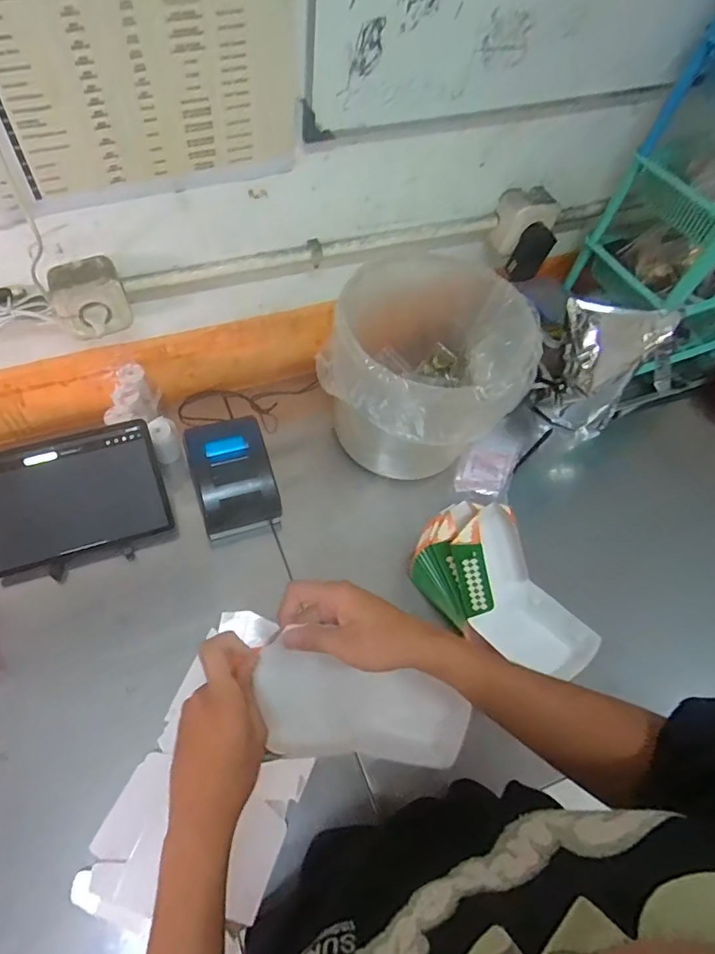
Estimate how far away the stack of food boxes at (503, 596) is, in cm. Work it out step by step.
Endpoints: (447, 507), (569, 680)
Physical size ≈ 26.7 cm
Size in the image = √((569 - 447)² + (680 - 507)²) = 212 px
Focal length ≈ 510 px
Depth = focal length · physical size / size in the image = 510 · 26.7 / 212 = 64.2 cm
